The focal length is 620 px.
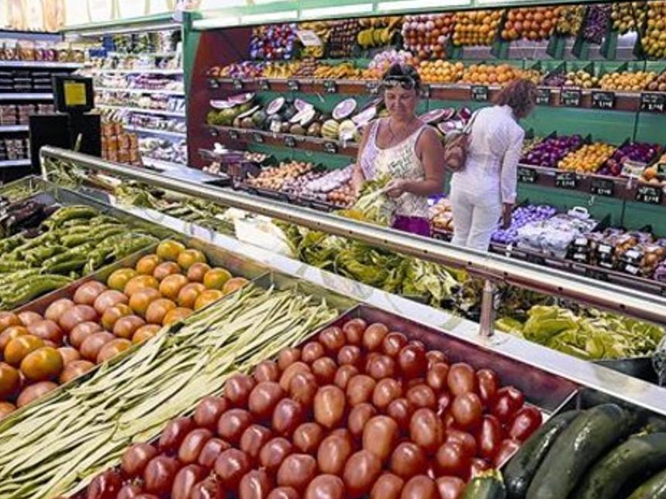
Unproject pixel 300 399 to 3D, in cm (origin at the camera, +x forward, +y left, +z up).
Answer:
(153, 8, -37)

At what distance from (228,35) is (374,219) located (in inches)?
245

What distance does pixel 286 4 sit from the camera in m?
6.65

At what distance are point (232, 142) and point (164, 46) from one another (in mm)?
2663

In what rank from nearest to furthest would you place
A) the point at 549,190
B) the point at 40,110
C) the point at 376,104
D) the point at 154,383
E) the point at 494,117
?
the point at 154,383 → the point at 494,117 → the point at 549,190 → the point at 376,104 → the point at 40,110

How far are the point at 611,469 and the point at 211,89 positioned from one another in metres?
7.95

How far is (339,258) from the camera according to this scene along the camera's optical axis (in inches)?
94.5

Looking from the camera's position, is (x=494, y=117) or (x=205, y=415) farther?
(x=494, y=117)

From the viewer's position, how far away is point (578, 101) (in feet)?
14.4

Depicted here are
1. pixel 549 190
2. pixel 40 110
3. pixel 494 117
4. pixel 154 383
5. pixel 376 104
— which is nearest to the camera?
pixel 154 383

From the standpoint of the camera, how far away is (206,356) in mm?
1847

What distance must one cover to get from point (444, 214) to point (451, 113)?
0.96 meters

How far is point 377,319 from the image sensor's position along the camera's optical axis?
5.94ft

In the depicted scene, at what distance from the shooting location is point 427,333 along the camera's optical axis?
66.2 inches

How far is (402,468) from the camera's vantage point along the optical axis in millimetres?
1292

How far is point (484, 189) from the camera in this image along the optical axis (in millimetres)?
4196

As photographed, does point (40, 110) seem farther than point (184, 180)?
Yes

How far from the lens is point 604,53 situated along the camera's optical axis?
15.5 feet

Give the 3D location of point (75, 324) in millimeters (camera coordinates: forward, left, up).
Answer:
(2164, 878, -256)

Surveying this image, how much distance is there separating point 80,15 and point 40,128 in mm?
9420

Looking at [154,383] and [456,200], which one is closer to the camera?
[154,383]

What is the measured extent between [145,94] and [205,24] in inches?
106

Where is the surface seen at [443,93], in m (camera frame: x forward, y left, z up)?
(5.37, -0.96, 1.35)
